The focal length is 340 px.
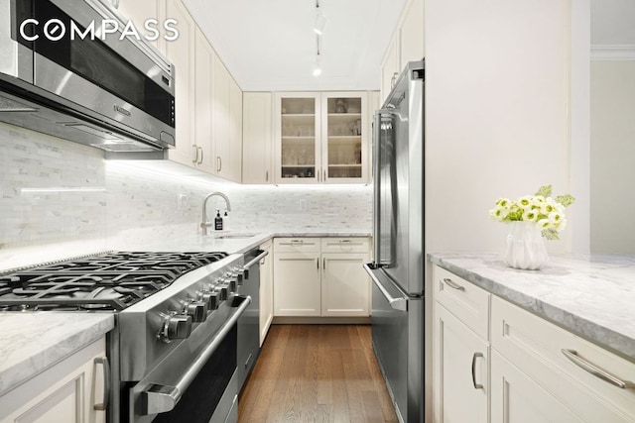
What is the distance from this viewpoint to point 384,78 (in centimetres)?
281

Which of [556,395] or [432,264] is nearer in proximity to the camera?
[556,395]

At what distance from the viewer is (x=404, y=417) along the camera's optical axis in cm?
164

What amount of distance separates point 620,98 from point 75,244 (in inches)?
166

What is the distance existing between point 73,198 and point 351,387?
1892 millimetres

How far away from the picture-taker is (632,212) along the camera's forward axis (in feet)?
9.77

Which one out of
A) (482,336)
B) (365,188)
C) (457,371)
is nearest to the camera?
(482,336)

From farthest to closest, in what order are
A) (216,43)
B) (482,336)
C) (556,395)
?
(216,43)
(482,336)
(556,395)

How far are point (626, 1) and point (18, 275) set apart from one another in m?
3.68

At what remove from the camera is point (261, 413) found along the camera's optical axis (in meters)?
1.90

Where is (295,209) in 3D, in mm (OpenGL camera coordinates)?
(-259, 23, -3910)

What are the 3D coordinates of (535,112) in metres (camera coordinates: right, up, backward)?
(1.04, 0.47, -1.61)

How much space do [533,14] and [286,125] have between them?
249 centimetres

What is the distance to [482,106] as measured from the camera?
162 cm

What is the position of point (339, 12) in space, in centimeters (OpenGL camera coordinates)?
(15, 134, -227)

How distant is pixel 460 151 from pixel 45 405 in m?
1.67

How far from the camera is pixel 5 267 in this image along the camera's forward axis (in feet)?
3.81

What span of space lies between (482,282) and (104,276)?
3.87 feet

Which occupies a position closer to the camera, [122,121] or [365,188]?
[122,121]

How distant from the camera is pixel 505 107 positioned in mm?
1613

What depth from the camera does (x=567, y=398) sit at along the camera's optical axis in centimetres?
71

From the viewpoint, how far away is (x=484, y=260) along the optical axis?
1395mm
